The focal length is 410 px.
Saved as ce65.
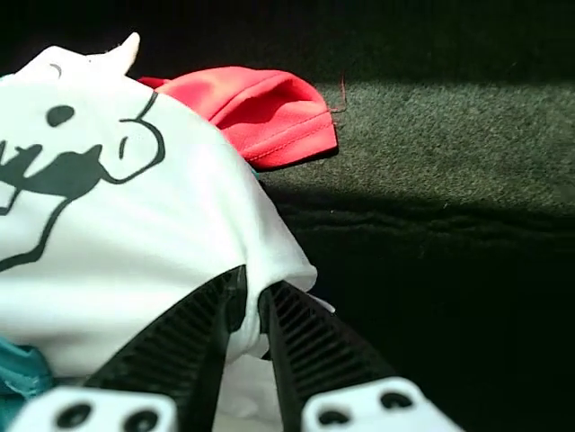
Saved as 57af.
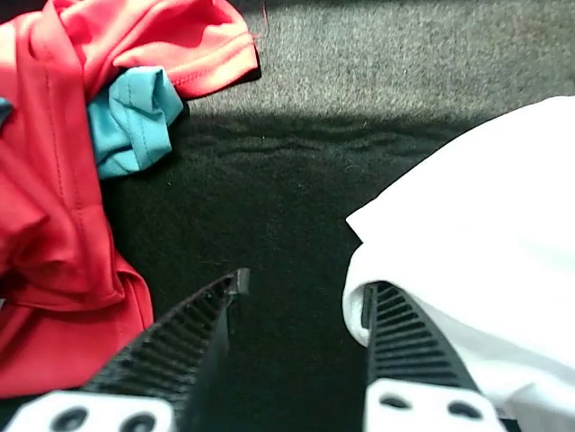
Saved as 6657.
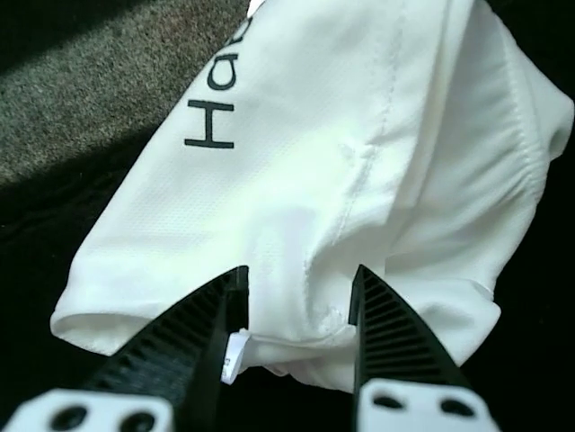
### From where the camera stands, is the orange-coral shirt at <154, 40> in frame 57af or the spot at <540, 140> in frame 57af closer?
the spot at <540, 140> in frame 57af

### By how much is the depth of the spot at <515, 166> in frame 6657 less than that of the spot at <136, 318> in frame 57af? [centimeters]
5.5 cm

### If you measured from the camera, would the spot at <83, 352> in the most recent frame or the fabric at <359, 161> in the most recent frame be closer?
the fabric at <359, 161> in the most recent frame

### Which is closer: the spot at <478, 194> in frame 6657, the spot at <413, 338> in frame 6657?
the spot at <413, 338> in frame 6657

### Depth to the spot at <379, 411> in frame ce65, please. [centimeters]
7.3 cm

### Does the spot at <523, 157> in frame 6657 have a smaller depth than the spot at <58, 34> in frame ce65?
yes

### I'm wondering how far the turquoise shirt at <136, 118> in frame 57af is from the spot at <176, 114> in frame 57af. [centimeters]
2.1 cm

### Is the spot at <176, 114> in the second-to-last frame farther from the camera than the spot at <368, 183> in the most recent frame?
yes

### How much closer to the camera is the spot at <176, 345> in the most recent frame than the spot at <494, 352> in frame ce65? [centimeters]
10.5 cm

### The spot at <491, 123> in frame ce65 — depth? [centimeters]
19.4 cm

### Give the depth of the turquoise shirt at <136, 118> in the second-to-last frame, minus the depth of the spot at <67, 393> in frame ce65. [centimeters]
13.2 cm

